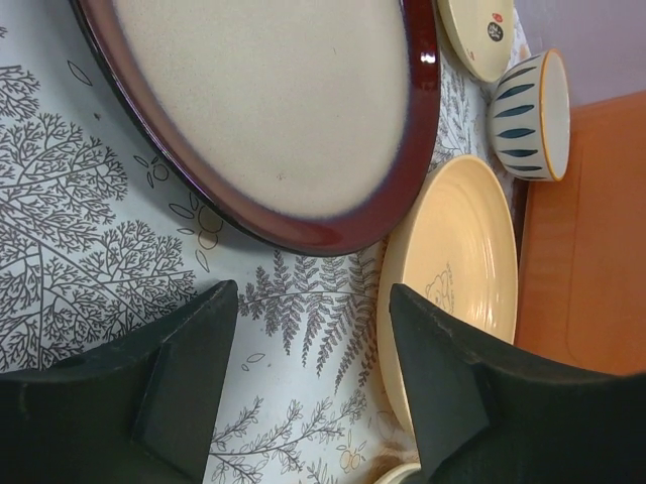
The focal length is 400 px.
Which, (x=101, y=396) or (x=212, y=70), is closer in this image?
(x=101, y=396)

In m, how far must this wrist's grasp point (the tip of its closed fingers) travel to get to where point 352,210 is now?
0.058

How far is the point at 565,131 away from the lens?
37.6cm

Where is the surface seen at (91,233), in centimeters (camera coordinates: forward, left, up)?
(11.7, 6.7, 0.4)

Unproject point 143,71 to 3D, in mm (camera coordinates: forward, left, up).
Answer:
(127, 55, 56)

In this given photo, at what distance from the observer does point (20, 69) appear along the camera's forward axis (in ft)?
0.339

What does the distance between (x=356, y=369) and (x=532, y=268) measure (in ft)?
0.827

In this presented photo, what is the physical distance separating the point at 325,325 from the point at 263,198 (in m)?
0.075

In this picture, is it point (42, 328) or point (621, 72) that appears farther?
point (621, 72)

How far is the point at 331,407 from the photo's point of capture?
20.0 cm

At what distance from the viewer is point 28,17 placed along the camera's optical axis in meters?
0.104

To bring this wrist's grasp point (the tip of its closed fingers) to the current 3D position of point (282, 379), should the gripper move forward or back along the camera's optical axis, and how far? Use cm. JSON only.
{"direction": "forward", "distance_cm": 2.6}

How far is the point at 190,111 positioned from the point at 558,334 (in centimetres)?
35.3

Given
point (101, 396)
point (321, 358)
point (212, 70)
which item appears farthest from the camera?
point (321, 358)

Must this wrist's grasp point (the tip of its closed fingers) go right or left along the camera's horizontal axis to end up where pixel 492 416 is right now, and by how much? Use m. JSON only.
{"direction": "right", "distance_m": 0.031}

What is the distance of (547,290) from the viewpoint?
36.2 centimetres

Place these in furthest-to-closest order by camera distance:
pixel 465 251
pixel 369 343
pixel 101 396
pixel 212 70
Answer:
pixel 465 251, pixel 369 343, pixel 212 70, pixel 101 396

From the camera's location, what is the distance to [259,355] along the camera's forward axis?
0.542 feet

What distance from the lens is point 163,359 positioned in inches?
3.25

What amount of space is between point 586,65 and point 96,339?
61.7 centimetres

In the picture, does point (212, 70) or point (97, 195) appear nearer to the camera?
point (97, 195)

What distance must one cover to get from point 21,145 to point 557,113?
407mm

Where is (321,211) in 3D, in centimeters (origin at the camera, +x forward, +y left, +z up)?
(17.9, -0.3, 1.6)

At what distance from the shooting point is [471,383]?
0.238 ft

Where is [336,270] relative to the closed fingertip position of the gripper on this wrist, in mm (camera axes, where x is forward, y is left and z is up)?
(52, -12, 5)

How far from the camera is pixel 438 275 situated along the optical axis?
278mm

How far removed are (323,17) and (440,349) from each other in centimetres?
17.0
